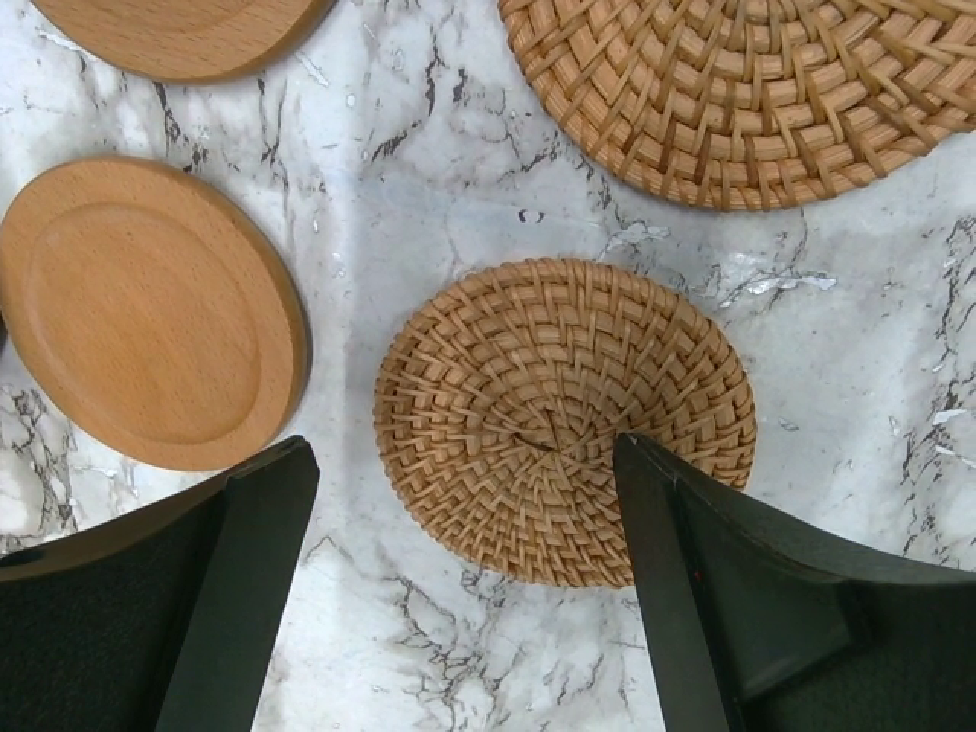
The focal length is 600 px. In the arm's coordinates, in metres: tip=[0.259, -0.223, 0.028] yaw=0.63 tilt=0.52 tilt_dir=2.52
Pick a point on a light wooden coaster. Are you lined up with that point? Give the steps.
Light wooden coaster: pixel (157, 38)
Spot straight below the gripper: (471, 433)
Error right in the image ≈ -0.068 m
Error up in the image ≈ 0.093 m
Image right, in the arm's axes = (cos(yaw), sin(yaw)) = (cos(0.63), sin(0.63)) = (0.808, 0.589)
Image up, in the arm's axes = (-sin(yaw), cos(yaw)) = (-0.589, 0.808)
Move = error right * image right + error up * image up = -0.068 * (0.808, 0.589) + 0.093 * (-0.589, 0.808) = (-0.110, 0.035) m
Target = tip + move = (0.259, -0.223) + (-0.110, 0.035) = (0.149, -0.188) m
Distance to move = sqrt((-0.110)^2 + 0.035^2) = 0.115 m
Lined up (within 0.02 m)? 0.115 >= 0.02, so no
